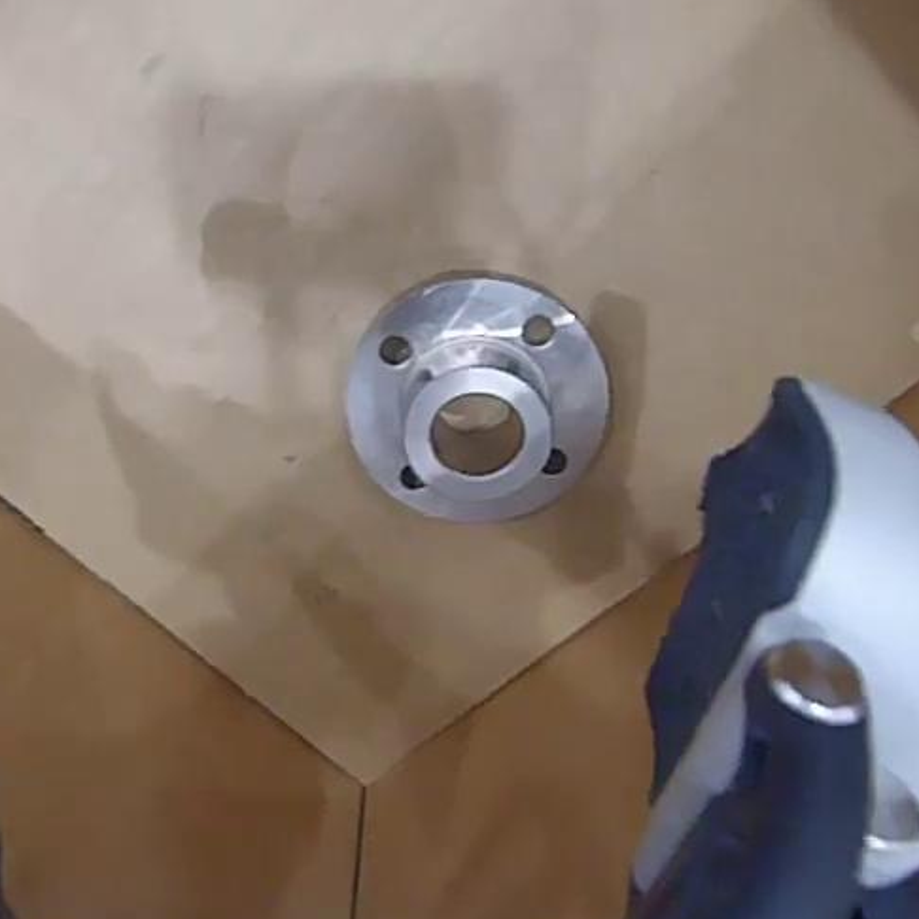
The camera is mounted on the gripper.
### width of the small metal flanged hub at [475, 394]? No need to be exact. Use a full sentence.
The small metal flanged hub at [475, 394] is roughly 6 centimetres across.

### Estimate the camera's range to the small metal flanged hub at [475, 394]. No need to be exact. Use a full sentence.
The photo places the small metal flanged hub at [475, 394] at a depth of 19 centimetres.

